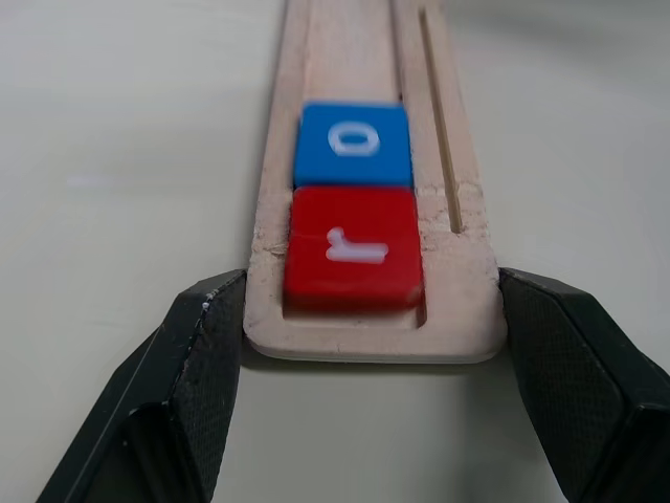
Measured from the camera, the spot at (499, 462) is 79mm away.
Along the camera's viewing axis, the spot at (380, 25) is 154mm out.
The camera sees the spot at (481, 353) at a depth of 87mm.
